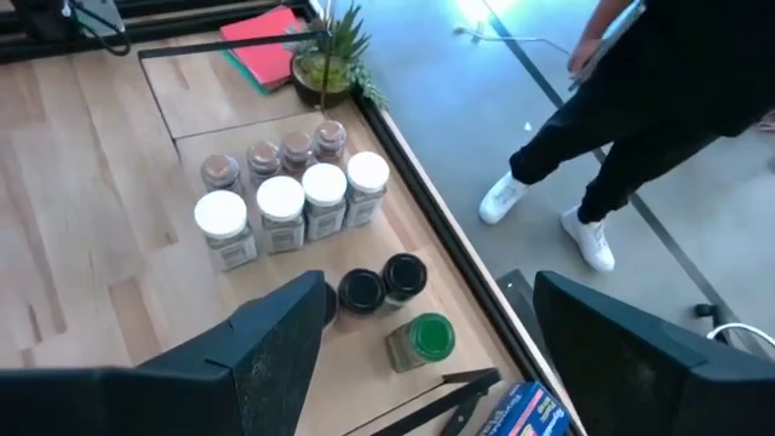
Is the blue box located at (528, 413) to be moved right or left in the image to line up with the gripper, which stays still? Left.
What should the robot do to move the blue box located at (528, 413) to where the green-lidded jar located at (420, 343) is? Give the distances along the camera's left/right, up/down and forward/back. Use cm. Left 12.9 cm, then up 10.9 cm, then back 9.0 cm.
